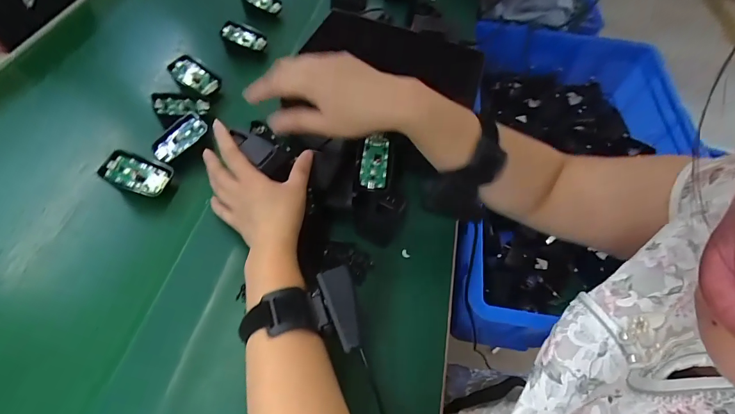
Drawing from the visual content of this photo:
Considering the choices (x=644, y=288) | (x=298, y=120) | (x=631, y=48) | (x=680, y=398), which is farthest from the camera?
(x=631, y=48)

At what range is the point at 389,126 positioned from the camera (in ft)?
1.03

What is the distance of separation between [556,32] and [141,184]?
747 millimetres

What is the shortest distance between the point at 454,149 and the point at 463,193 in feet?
0.14

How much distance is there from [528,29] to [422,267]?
52.7 centimetres

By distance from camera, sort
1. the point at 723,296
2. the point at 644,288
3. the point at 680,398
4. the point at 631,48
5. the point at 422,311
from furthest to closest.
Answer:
the point at 631,48 → the point at 422,311 → the point at 644,288 → the point at 680,398 → the point at 723,296

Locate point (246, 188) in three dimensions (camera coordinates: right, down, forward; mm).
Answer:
(-119, -19, 360)

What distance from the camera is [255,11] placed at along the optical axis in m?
0.61

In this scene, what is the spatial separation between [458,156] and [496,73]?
445 millimetres

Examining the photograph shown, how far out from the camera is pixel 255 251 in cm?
33.6

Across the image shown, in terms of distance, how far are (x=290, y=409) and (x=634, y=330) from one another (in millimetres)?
224

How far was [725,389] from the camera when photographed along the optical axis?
14.2 centimetres

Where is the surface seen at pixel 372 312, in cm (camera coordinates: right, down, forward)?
(0.6, 11.1, 38.2)

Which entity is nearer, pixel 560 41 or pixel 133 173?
pixel 133 173

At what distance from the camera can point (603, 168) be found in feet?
1.00

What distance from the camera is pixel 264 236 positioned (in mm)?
338

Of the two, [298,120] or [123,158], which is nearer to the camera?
[298,120]

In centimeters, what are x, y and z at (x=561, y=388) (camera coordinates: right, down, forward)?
(12.8, 12.0, 24.1)

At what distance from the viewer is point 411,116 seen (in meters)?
0.31

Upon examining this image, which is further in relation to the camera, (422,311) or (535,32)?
(535,32)

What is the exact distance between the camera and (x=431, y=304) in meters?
0.40

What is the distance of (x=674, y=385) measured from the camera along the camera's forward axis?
6.28 inches

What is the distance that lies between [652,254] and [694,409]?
0.11 metres
